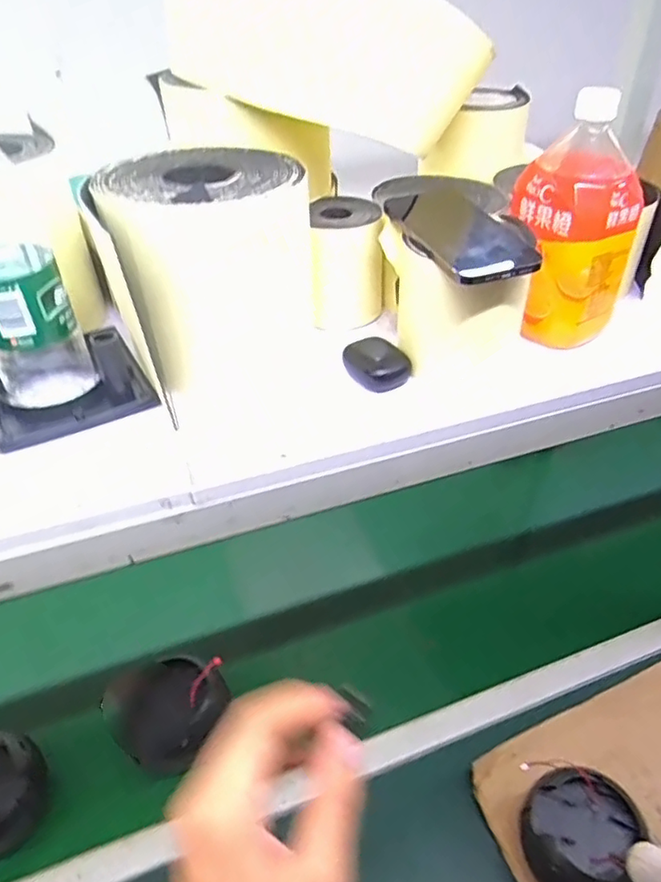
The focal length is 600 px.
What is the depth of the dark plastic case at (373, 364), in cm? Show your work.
Opposite edges: (343, 364), (411, 364)
True size ≈ 5.9 cm
Size in pixels = 411 - 343 = 68 px
Distance = focal length * true size / size in pixels = 600 * 5.9 / 68 = 52.1 cm
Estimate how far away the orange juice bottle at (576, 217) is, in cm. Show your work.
Opposite edges: (579, 91), (599, 333)
True size ≈ 21.0 cm
Size in pixels = sqrt((599 - 579)^2 + (333 - 91)^2) = 243 px
Distance = focal length * true size / size in pixels = 600 * 21.0 / 243 = 51.9 cm
